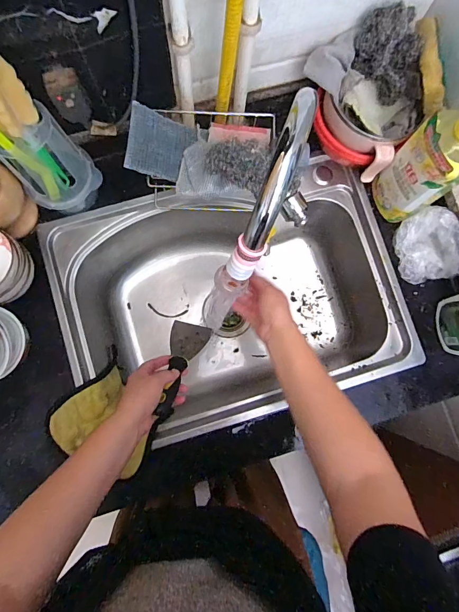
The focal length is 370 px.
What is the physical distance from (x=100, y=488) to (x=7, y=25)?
52.4 centimetres

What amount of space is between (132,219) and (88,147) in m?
0.150

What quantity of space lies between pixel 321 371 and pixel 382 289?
0.292 metres

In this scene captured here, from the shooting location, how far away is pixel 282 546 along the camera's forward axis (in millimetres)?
518

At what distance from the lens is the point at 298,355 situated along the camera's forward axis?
455 millimetres

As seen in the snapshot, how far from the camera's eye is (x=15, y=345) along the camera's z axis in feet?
1.757

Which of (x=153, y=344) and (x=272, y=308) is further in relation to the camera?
(x=153, y=344)

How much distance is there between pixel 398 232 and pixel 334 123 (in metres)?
0.217

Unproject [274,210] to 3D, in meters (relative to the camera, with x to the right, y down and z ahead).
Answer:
(0.041, -0.087, 0.332)

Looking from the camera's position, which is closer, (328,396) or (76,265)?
(328,396)

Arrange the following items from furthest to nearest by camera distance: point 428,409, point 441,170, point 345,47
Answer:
point 428,409 > point 345,47 > point 441,170

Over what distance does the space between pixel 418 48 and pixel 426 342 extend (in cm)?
46.6

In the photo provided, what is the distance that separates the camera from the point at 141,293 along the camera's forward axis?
32.61 inches

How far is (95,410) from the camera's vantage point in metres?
0.591

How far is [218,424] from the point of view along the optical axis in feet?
2.022

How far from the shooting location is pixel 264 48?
21.79 inches

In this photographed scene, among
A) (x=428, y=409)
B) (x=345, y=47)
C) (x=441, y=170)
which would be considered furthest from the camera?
(x=428, y=409)

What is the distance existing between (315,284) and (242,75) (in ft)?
1.470

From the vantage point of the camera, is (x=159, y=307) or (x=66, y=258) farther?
(x=159, y=307)

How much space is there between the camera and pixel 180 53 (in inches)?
18.47

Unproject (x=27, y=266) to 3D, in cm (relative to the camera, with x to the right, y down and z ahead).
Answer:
(-31.9, -6.2, 57.9)

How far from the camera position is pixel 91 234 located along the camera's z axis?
2.126 feet

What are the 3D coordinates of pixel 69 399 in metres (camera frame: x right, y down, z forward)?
(-0.260, 0.153, 0.596)
